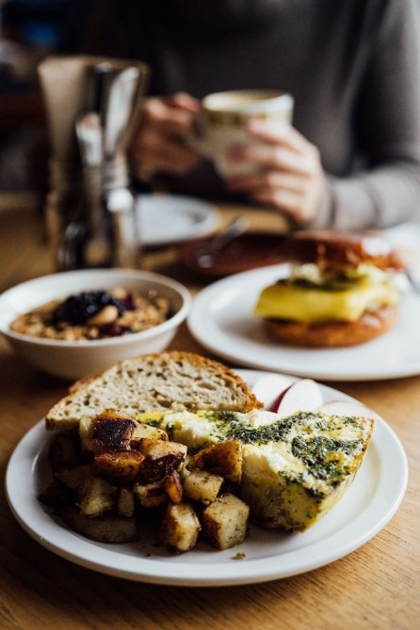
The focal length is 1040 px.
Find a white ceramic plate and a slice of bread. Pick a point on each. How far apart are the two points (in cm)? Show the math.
White ceramic plate: pixel (206, 559), depth ≈ 60.4 cm
Slice of bread: pixel (154, 388), depth ≈ 73.0 cm
Gap across the image ≈ 9.7 cm
Depth gap = 73.0 − 60.4 = 12.6 cm
Straight-line distance = √(gap across the image² + depth gap²) = √(9.7² + 12.6²) = 15.9 cm
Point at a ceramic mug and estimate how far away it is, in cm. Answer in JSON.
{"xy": [234, 121], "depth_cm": 101.4}
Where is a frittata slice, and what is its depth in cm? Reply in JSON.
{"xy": [280, 457], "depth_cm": 62.4}
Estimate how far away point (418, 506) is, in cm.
66.2
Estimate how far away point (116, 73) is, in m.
0.953
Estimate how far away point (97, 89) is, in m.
0.964
